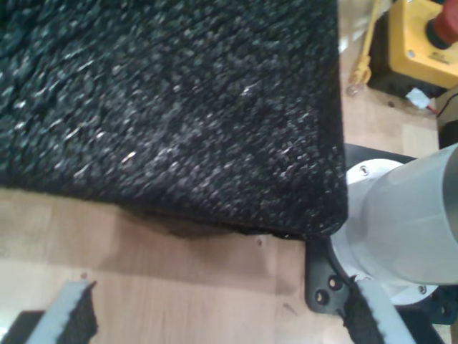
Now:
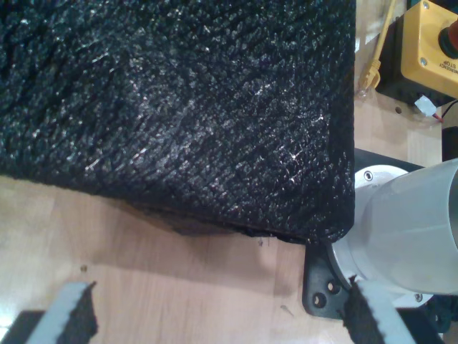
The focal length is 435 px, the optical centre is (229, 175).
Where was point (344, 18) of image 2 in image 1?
[327, 16]
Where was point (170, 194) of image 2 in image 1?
[160, 196]
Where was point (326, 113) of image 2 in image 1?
[314, 109]
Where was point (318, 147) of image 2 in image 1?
[307, 142]
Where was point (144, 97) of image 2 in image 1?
[130, 102]
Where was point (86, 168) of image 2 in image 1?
[75, 174]
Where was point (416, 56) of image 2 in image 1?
[404, 49]
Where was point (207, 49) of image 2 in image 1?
[191, 52]
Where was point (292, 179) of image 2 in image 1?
[282, 175]
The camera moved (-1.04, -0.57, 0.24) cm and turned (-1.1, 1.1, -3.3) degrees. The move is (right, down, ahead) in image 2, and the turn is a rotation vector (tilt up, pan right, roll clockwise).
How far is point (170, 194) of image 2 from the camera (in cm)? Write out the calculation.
Match in image 1: (160, 196)
Lens distortion: small
With the camera's turn undone = (160, 196) rotated by (1.1, -1.1, 3.3) degrees = (151, 183)
Disparity in x = 151 - 170 = -19 px
Pixels from centre = 151 - 229 = -78 px
Depth = (focal length × move right - pixels from centre × move ahead) / disparity = (435 × (-1.04) - (-78) × 0.24) / (-19) = (-452.4 - (-18.72)) / (-19) = -433.68 / (-19) = 22.8 cm
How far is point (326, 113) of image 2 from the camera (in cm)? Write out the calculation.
Match in image 1: (314, 109)
Lens distortion: small
With the camera's turn undone = (314, 109) rotated by (1.1, -1.1, 3.3) degrees = (309, 105)
Disparity in x = 309 - 326 = -17 px
Pixels from centre = 309 - 229 = 80 px
Depth = (focal length × move right - pixels from centre × move ahead) / disparity = (435 × (-1.04) - 80 × 0.24) / (-17) = (-452.4 - 19.2) / (-17) = -471.6 / (-17) = 27.7 cm
